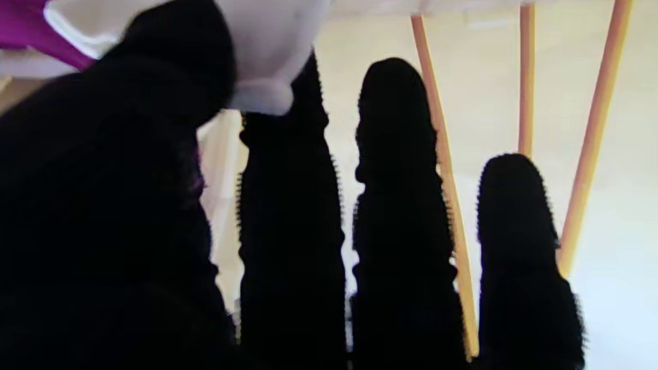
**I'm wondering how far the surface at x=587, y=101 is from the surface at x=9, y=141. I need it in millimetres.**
The Euclidean distance from the surface at x=9, y=141 to the surface at x=587, y=101 measures 393 millimetres.

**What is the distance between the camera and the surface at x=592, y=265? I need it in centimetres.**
The depth of the surface at x=592, y=265 is 39.1 centimetres.

